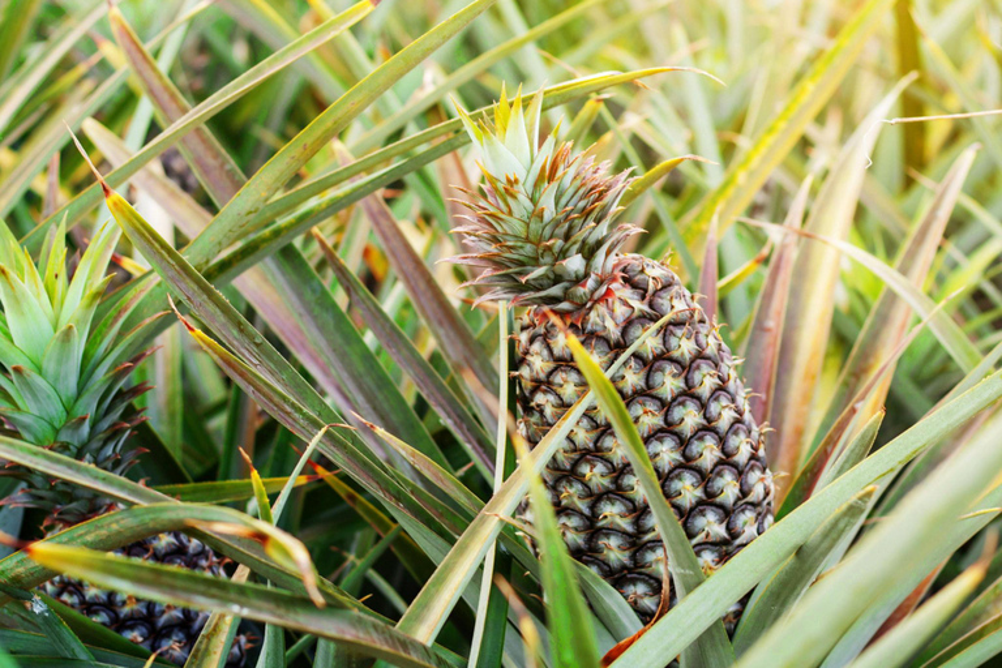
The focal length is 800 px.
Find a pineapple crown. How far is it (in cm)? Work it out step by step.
Location: (540, 214)
Endpoints: (501, 91), (569, 311)
Apparent size = sqrt((569 - 501)^2 + (311 - 91)^2) = 230 px
True size: about 10.5 cm
Distance = focal length * true size / apparent size = 800 * 10.5 / 230 = 36.5 cm
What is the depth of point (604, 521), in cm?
38.2
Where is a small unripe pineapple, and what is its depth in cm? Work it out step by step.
Location: (608, 312)
Endpoints: (502, 93), (729, 625)
Apparent size = sqrt((729 - 502)^2 + (625 - 93)^2) = 578 px
True size: about 27.0 cm
Distance = focal length * true size / apparent size = 800 * 27.0 / 578 = 37.4 cm
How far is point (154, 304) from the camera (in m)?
0.410
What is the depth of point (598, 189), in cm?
36.0
